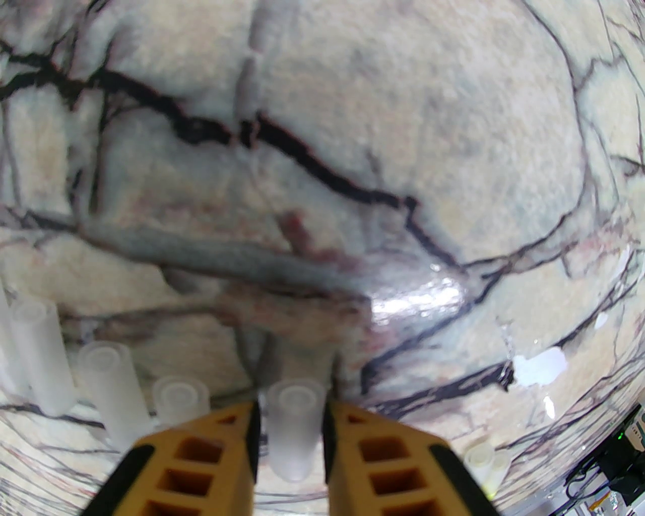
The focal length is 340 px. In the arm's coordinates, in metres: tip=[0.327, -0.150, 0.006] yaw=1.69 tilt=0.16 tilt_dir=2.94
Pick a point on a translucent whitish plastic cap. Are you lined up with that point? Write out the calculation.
Translucent whitish plastic cap: pixel (182, 398)
Going straight down, the gripper lands at: (275, 402)
Error right in the picture ≈ -0.025 m
Error up in the picture ≈ 0.008 m
Picture right, in the arm's axes = (cos(yaw), sin(yaw)) = (cos(1.69), sin(1.69)) = (-0.119, 0.993)
Picture up, in the arm's axes = (-sin(yaw), cos(yaw)) = (-0.993, -0.119)
Move = error right × picture right + error up × picture up = -0.025 × (-0.119, 0.993) + 0.008 × (-0.993, -0.119) = (-0.005, -0.026) m
Goal = tip + move = (0.327, -0.150) + (-0.005, -0.026) = (0.322, -0.176) m
Length of the move = √((-0.005)² + (-0.026)²) = 0.026 m
Lined up (within 0.02 m)? 0.026 ≥ 0.02, so no
